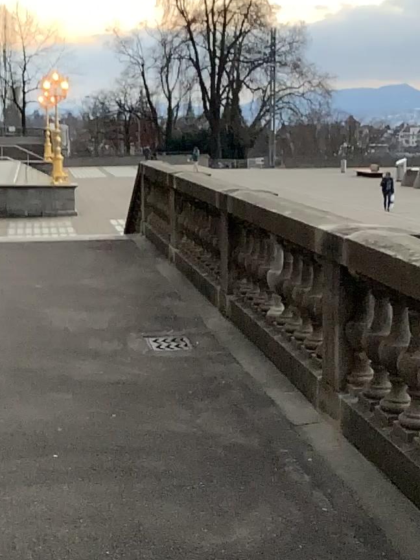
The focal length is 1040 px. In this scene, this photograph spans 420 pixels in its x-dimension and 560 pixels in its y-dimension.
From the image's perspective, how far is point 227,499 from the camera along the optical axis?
4.47 m

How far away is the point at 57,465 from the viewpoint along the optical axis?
4.79 meters

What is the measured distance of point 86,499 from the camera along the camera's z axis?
14.4 ft

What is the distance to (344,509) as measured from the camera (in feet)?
14.5
